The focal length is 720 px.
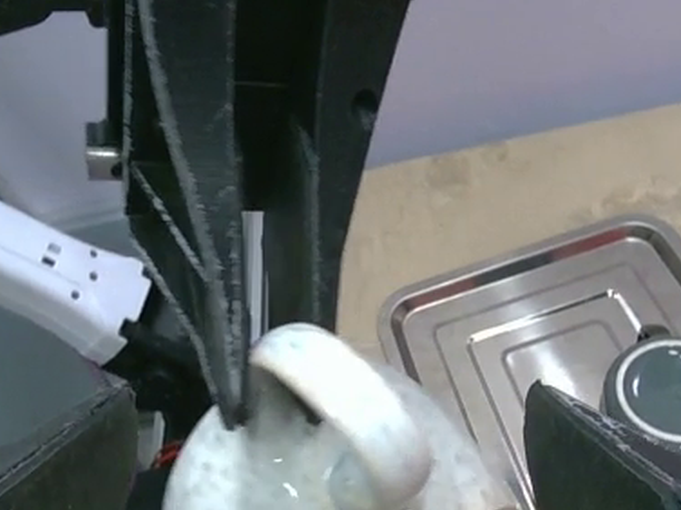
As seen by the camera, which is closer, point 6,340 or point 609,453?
point 609,453

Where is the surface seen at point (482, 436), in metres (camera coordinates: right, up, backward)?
(0.107, -0.137, -0.526)

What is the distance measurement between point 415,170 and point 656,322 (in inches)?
11.01

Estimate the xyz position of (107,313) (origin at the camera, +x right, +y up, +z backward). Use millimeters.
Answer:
(-152, -39, -461)

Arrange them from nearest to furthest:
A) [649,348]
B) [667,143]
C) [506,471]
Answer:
[649,348], [506,471], [667,143]

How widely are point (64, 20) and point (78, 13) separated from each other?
16 mm

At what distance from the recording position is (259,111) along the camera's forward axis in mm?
200

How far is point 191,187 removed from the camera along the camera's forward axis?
0.171 metres

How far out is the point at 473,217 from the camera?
66.7 centimetres

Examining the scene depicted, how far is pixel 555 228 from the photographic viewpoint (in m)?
0.637

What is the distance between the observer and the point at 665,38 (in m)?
0.684

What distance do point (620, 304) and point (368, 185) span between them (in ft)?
0.900

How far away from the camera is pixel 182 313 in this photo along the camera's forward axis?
20.4 centimetres

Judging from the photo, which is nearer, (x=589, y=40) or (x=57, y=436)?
(x=57, y=436)

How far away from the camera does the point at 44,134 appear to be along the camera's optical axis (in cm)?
74.0

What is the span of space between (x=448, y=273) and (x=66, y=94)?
41.0cm

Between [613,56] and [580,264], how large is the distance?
8.88 inches

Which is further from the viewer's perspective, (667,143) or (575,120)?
(575,120)

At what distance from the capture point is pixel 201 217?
0.171 metres

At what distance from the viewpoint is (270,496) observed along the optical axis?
0.570ft

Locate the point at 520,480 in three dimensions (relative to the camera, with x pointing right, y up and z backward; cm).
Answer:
(12.9, -16.1, -49.7)

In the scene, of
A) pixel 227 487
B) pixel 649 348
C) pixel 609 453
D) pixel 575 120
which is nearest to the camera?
pixel 609 453

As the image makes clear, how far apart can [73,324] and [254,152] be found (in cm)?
30.3
